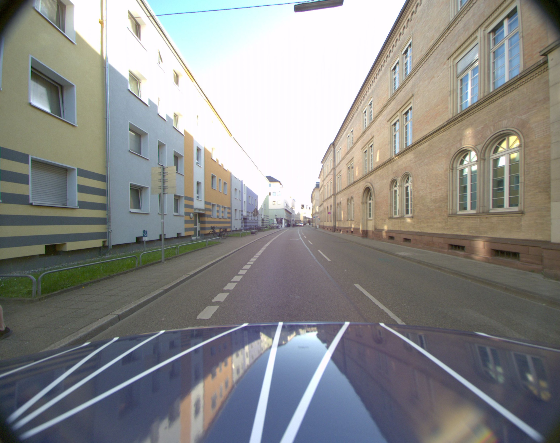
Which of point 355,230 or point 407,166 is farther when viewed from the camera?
point 355,230

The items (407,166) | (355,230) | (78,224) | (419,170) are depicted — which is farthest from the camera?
(355,230)

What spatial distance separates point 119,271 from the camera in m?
5.73

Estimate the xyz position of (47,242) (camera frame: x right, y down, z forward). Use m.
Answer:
(-6.85, 0.56, 5.76)

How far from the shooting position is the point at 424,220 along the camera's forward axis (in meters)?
10.4

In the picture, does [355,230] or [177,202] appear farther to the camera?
[355,230]

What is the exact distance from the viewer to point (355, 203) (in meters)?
21.6

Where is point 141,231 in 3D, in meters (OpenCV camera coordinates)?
(-6.85, 0.37, 9.66)

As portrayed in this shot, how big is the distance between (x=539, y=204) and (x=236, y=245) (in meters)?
13.4

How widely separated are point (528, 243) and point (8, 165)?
14.4 m

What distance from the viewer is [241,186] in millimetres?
28376

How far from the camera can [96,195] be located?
24.2 feet

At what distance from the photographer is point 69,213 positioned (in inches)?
253

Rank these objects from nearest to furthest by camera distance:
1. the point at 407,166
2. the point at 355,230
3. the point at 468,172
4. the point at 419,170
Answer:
the point at 468,172 → the point at 419,170 → the point at 407,166 → the point at 355,230

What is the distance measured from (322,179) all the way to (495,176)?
134 feet

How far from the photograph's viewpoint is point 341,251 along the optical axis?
11578 mm

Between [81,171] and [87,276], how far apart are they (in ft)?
13.0

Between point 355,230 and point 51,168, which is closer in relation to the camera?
point 51,168

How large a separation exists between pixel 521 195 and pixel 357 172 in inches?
609

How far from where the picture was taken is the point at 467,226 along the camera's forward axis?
25.8ft

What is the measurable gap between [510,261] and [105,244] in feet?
47.7

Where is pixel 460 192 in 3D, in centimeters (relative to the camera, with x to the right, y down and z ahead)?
(773, -134, 847)

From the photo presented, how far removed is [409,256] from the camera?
367 inches
